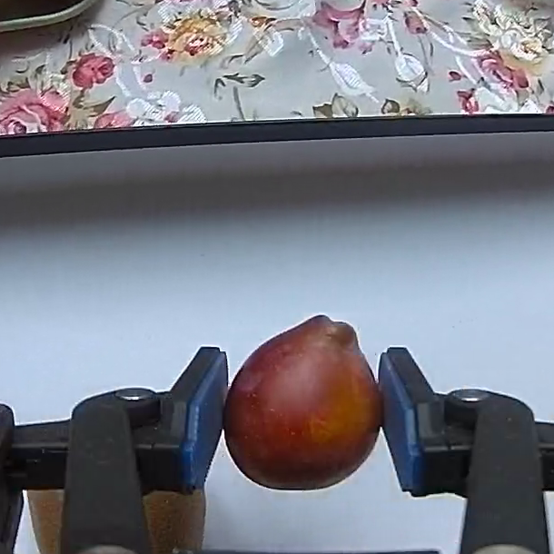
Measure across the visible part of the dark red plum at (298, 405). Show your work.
True size ~ 3.1 cm
Edge pixels: (269, 339), (333, 485)
Apparent size = sqrt((333 - 269)**2 + (485 - 339)**2) = 159 px
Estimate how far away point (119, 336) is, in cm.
21.5
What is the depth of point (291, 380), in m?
0.121
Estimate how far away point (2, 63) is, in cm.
24.4
